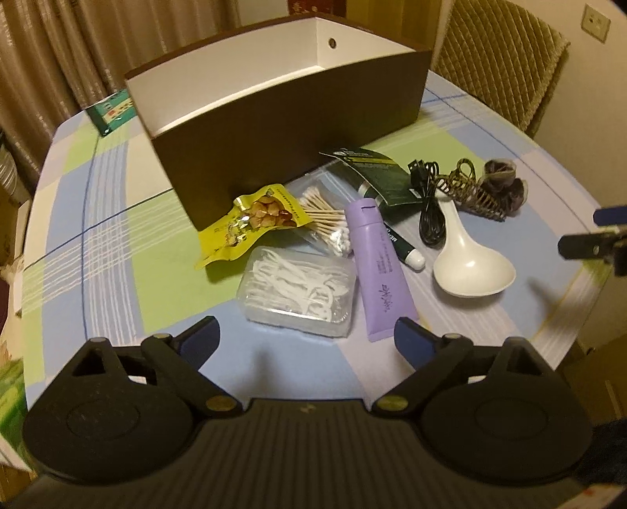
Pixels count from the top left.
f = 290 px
In the depth comparison of pixel 532,97 and pixel 104,127, the closer one is pixel 104,127.
The range from the camera to pixel 75,139 is 42.4 centimeters.
Pixel 485,42 sits 62.4 centimeters from the camera.
The distance from the camera to pixel 338,46 comes out to 41.6 centimeters.
